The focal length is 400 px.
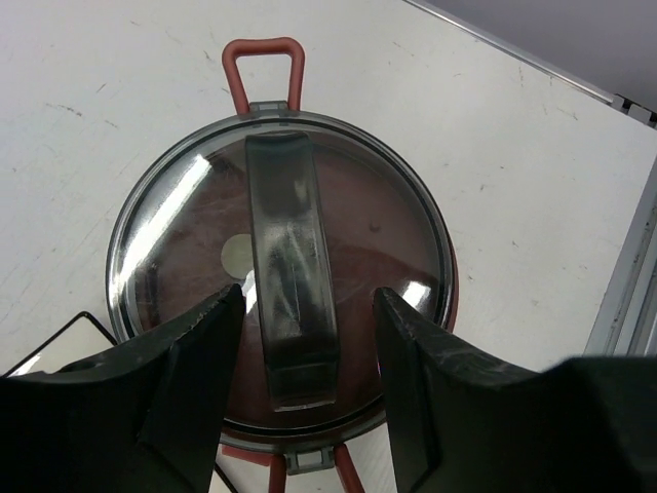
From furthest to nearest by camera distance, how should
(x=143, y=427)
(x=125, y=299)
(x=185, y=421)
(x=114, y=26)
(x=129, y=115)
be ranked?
(x=114, y=26)
(x=129, y=115)
(x=125, y=299)
(x=185, y=421)
(x=143, y=427)

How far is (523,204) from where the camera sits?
0.350 metres

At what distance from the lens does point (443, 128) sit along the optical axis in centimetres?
36.7

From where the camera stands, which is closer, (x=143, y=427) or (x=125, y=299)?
(x=143, y=427)

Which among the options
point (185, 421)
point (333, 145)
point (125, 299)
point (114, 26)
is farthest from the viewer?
point (114, 26)

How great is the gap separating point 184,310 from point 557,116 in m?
0.384

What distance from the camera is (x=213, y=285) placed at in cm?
17.4

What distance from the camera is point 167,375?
0.260 feet

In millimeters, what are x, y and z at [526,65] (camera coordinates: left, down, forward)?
(-203, -183, 394)

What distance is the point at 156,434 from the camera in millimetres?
74

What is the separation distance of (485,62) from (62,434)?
1.453ft

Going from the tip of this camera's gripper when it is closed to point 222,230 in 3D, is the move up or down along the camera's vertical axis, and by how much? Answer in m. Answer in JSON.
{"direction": "up", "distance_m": 0.025}

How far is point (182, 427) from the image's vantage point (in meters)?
0.087

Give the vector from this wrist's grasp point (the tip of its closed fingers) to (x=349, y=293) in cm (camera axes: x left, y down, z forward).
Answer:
(-1.7, 0.0, 1.2)

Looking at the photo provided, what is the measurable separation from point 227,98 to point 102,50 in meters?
0.126

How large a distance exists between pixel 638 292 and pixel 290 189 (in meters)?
0.348

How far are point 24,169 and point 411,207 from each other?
325mm

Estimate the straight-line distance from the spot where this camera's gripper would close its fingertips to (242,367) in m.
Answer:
0.036

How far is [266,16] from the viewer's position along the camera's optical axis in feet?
1.277

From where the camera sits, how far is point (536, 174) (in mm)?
360

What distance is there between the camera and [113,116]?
34.8cm

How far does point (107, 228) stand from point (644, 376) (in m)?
0.349

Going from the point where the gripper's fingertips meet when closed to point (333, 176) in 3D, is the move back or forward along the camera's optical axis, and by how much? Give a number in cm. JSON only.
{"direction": "forward", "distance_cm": 2.9}

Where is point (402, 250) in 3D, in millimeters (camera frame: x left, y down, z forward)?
(-35, 0, 174)

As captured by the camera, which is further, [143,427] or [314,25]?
[314,25]

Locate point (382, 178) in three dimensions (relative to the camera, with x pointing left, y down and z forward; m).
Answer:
(-0.028, -0.032, 0.182)

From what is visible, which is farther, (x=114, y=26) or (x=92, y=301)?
(x=114, y=26)
